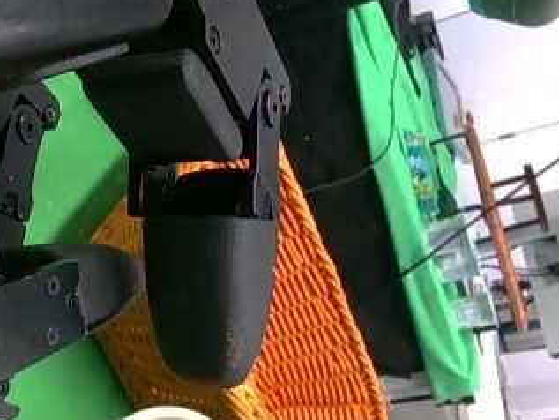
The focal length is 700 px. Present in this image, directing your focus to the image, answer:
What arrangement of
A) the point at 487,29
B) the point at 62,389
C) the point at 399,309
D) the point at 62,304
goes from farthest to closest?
the point at 487,29 → the point at 399,309 → the point at 62,389 → the point at 62,304

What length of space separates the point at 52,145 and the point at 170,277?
247 millimetres

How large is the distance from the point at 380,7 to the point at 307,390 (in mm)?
710

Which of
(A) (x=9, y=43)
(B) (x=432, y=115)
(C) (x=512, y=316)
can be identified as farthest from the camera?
(B) (x=432, y=115)

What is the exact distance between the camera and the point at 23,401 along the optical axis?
11.50 inches

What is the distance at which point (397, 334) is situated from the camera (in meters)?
1.077

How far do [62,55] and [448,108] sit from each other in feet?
5.669

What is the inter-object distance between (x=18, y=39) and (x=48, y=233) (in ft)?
0.927

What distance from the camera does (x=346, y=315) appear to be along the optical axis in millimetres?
498

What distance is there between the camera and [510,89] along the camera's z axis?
2060 millimetres

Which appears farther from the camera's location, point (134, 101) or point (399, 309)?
point (399, 309)

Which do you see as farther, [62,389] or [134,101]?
[62,389]

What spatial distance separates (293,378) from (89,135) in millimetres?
234

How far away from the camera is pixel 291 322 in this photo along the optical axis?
0.497 metres

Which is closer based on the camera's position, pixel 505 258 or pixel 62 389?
pixel 62 389

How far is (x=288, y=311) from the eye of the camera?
495mm

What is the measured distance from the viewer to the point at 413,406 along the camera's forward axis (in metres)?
1.477

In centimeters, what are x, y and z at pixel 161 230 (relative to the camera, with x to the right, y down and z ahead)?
(-2.3, 0.4, 13.1)

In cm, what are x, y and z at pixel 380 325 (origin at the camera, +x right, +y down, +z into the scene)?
(14.9, 17.5, 107.4)

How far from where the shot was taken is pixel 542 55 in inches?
78.70

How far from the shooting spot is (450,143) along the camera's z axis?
151.0 centimetres

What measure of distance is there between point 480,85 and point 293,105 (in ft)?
4.180

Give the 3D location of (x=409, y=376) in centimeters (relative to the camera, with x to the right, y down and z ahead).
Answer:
(20.2, 26.2, 111.4)
